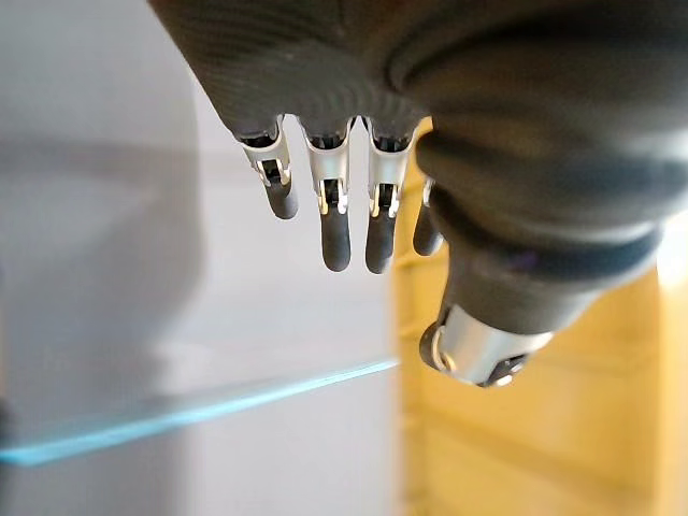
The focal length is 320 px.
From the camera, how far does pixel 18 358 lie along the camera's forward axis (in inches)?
6.47

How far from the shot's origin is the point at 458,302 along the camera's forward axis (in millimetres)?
81

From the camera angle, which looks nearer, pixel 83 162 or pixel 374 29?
pixel 374 29

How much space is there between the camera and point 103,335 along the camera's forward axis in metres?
0.19

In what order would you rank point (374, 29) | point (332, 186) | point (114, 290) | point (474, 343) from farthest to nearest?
point (114, 290) → point (332, 186) → point (474, 343) → point (374, 29)

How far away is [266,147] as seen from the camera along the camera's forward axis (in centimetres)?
12.1

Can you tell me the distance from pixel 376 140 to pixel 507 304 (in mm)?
73

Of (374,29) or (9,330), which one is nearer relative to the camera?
(374,29)

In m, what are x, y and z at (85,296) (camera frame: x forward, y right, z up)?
(0.180, -0.149, -0.015)

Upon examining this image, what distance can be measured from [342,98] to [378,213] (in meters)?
0.07

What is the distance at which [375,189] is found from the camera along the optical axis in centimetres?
14.0

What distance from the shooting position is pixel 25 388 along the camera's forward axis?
16.6 cm

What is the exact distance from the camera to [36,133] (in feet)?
0.54

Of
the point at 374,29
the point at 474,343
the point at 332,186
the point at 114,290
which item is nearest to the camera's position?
the point at 374,29

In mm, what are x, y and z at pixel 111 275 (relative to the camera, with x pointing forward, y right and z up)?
(187, -139, -4)

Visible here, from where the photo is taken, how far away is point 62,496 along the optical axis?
17.4 centimetres

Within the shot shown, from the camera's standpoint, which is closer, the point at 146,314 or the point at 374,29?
the point at 374,29

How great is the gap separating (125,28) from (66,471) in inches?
9.90

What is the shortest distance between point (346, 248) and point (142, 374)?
149mm

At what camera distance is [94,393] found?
0.18m

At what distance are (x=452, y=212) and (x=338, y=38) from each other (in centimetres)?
4.0

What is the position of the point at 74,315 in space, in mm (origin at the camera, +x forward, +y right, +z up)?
(178, -152, -25)

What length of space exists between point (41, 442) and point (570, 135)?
0.845 feet
